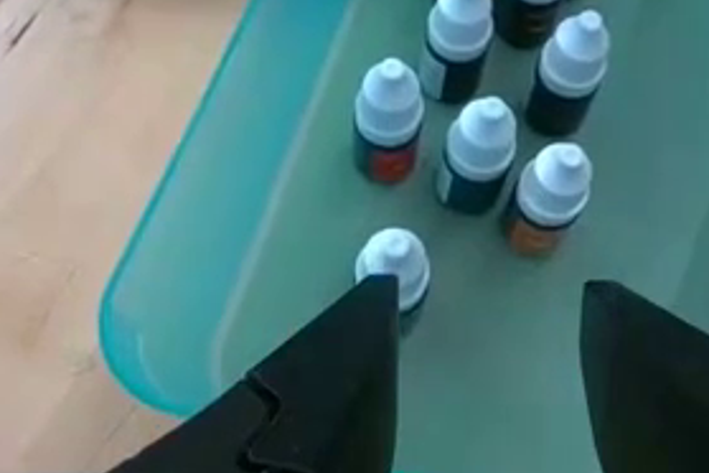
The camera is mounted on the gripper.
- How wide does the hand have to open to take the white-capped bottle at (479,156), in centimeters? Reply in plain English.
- The white-capped bottle at (479,156) is approximately 1.8 centimeters in width.
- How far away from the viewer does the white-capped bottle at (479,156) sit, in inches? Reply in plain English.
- From where the picture was taken, the white-capped bottle at (479,156) is about 8.4 inches away.
